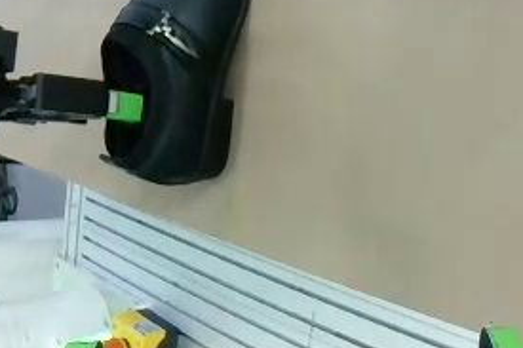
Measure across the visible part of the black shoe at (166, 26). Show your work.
Real span ~ 10.0 cm
Endpoints: (117, 19), (237, 36)
Apparent span = sqrt((237 - 117)**2 + (36 - 19)**2) = 121 px
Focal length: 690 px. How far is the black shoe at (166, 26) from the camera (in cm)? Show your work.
Depth = focal length * real span / apparent span = 690 * 10.0 / 121 = 57.0 cm
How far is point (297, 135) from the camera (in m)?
0.54
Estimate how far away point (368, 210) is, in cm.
49.1
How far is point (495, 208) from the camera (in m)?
0.42
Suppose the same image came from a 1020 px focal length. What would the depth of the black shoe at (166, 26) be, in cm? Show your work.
Depth = focal length * real span / apparent span = 1020 * 10.0 / 121 = 84.3 cm
